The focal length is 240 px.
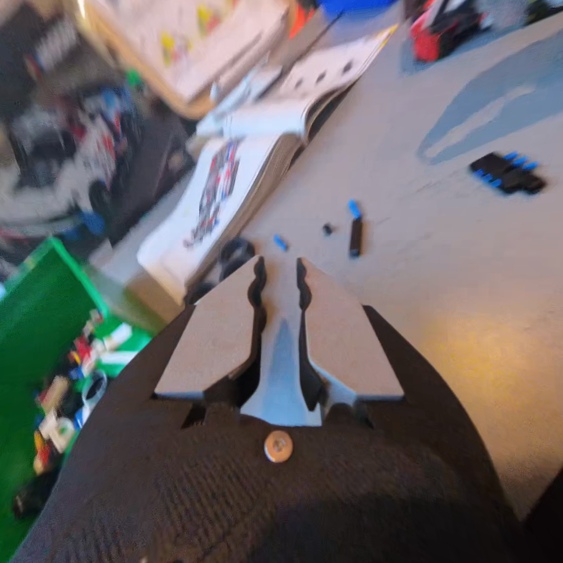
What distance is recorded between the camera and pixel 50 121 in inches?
15.55

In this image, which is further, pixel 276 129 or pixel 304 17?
pixel 304 17

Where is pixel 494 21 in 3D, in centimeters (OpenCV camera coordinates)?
(15.5, -19.0, 17.2)

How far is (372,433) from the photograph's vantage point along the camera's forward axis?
0.171ft

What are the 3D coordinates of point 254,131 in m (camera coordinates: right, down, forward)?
(-0.042, -0.233, 0.367)

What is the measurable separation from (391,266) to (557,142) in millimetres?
139

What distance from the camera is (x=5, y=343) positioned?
29.9 centimetres

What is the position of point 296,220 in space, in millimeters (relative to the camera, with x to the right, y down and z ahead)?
(16, -66, 255)

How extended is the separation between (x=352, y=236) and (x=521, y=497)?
168 mm

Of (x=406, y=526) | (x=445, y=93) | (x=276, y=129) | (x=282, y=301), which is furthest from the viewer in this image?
(x=276, y=129)

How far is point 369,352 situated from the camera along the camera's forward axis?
2.96 inches

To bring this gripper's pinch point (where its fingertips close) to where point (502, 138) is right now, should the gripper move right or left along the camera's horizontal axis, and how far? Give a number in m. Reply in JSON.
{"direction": "right", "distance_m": 0.173}

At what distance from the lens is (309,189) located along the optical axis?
0.891 ft

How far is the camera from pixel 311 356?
0.074m

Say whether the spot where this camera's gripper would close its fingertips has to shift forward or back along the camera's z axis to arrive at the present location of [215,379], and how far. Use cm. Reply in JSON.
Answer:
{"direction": "back", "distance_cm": 8.5}

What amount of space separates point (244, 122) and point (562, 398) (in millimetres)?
453

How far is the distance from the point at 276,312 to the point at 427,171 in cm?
17.9

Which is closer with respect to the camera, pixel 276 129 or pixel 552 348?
pixel 552 348

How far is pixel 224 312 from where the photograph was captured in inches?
3.57

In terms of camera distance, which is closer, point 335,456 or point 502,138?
point 335,456

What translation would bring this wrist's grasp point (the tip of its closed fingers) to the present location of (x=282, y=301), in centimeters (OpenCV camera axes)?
(0.1, 3.3, 5.7)

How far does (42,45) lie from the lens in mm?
351

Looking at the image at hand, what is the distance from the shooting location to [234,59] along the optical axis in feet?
1.457

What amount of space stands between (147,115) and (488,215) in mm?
566

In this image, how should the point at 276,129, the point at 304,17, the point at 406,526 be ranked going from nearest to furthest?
the point at 406,526, the point at 276,129, the point at 304,17

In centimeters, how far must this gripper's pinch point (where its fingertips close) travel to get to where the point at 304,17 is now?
278.4

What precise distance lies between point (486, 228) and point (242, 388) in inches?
7.30
